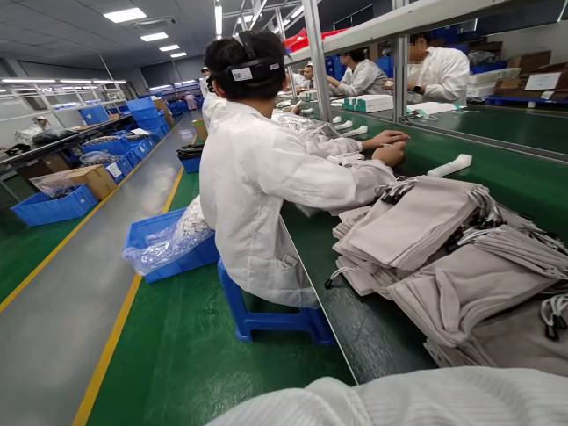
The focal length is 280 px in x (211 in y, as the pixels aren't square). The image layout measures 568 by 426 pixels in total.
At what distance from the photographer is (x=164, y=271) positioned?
1.576 meters

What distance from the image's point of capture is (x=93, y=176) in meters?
3.025

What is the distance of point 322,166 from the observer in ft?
1.932

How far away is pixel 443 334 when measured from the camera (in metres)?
0.319

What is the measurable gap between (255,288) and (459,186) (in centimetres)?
68.9

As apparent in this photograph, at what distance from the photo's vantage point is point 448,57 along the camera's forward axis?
154.0cm

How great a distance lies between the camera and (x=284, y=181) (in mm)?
586

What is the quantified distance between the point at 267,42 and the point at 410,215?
1.749 feet

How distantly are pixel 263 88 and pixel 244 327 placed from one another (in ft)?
3.614

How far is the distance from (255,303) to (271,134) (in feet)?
3.646

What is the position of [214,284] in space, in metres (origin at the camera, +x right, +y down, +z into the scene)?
(-0.379, 0.500, 1.542)

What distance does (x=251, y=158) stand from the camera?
58.0 centimetres

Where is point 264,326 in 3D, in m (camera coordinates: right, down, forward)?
(-0.080, 0.561, 1.130)

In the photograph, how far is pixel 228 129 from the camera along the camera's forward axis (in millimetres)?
582

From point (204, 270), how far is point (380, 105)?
1600 millimetres

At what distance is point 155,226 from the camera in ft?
5.887

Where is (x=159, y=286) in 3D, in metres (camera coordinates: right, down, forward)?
(-0.688, 0.528, 1.559)
